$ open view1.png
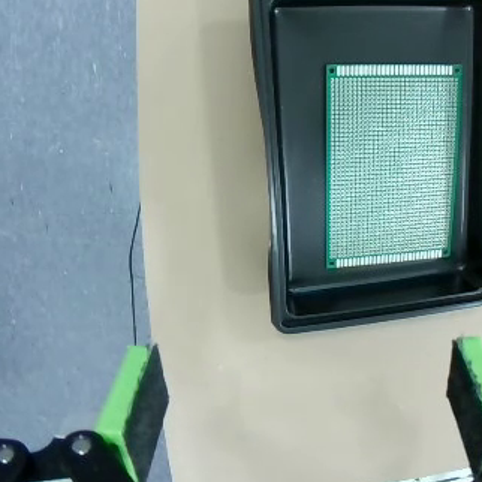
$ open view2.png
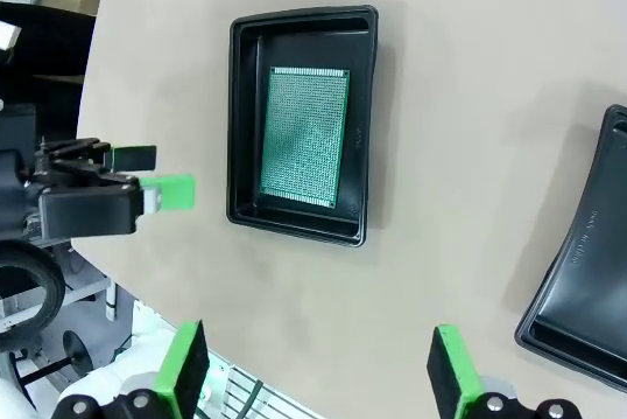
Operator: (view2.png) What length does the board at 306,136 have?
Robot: 12.1 centimetres
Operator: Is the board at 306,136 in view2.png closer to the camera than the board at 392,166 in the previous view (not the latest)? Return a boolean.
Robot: false
